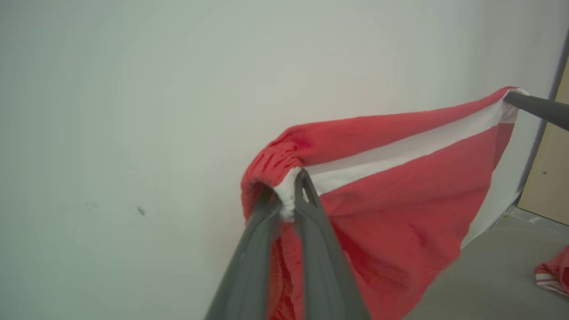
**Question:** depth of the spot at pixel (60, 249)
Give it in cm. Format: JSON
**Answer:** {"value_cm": 15.7}

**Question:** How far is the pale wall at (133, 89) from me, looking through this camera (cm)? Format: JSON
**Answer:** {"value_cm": 15.9}

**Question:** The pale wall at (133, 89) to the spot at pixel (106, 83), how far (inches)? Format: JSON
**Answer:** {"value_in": 0.7}

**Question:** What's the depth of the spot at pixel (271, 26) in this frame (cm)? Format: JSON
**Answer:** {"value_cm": 20.2}

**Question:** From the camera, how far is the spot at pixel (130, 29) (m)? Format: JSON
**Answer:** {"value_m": 0.149}

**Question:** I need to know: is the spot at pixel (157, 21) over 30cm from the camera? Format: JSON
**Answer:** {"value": false}

